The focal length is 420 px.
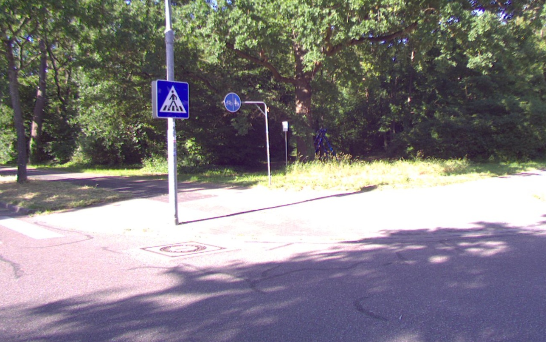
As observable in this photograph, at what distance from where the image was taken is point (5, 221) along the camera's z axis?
32.4 ft

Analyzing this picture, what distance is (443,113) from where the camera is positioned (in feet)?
93.4

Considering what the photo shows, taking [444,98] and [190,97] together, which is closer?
[190,97]

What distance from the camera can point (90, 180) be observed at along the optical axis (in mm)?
20179

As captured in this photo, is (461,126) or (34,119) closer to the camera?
(461,126)

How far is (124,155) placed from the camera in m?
31.2

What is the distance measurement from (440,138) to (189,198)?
64.8 feet

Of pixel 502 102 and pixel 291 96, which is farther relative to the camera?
pixel 502 102

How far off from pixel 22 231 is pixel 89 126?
1870 centimetres

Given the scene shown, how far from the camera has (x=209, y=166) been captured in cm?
2244

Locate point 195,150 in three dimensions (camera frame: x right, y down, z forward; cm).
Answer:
(-410, -108, 2270)

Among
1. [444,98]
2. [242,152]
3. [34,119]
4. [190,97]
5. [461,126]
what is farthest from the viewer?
[34,119]

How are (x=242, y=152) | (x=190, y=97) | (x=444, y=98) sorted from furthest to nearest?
(x=444, y=98) → (x=242, y=152) → (x=190, y=97)

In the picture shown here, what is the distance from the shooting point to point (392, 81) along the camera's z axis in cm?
3972

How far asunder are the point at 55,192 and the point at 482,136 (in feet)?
78.2

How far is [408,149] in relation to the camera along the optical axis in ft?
91.1

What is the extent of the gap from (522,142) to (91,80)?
2500cm

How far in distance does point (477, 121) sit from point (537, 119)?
133 inches

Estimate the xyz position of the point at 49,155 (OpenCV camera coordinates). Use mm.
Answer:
(-20492, -1444, 39342)

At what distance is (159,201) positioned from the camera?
40.8 feet

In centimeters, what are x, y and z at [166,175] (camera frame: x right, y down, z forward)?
(-563, 18, 2259)

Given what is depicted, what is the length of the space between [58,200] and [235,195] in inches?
203

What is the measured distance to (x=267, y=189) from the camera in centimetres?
1427
